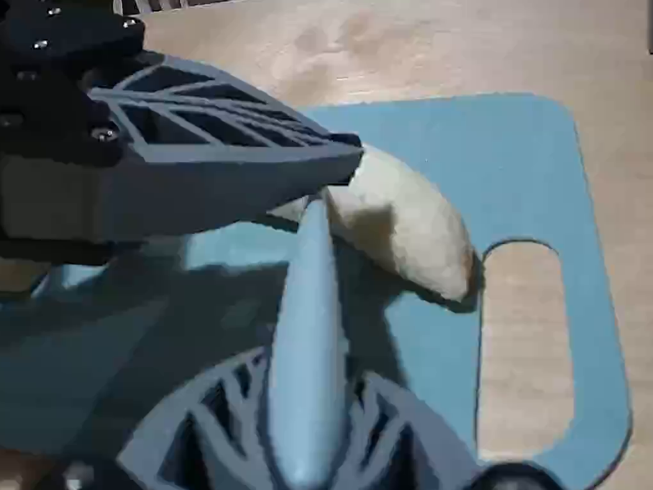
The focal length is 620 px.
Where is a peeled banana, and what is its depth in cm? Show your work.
Position in the image: (404, 238)
Edge pixels: (380, 265), (435, 186)
Apparent span = √((435 - 380)² + (265 - 186)²) = 96 px
True span ≈ 2.6 cm
Distance from the camera = focal length × true span / apparent span = 620 × 2.6 / 96 = 16.8 cm
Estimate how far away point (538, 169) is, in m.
0.211
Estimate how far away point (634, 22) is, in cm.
31.4
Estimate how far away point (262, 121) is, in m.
0.151
